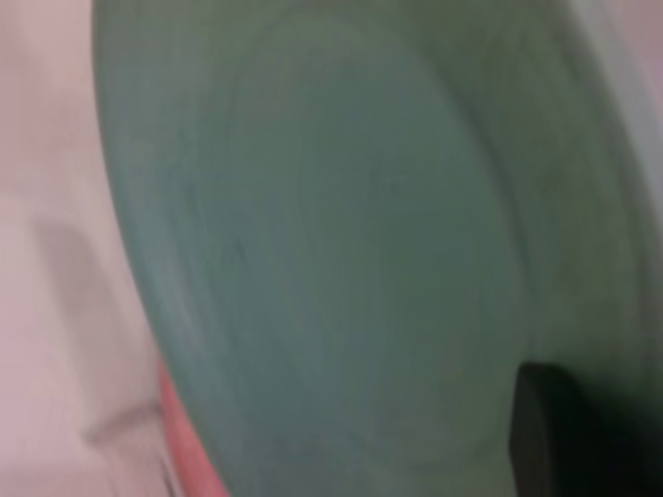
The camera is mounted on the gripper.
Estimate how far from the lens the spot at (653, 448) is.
10.7 cm

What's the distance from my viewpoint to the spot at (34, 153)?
38.3 cm

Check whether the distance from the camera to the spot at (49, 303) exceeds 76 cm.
No

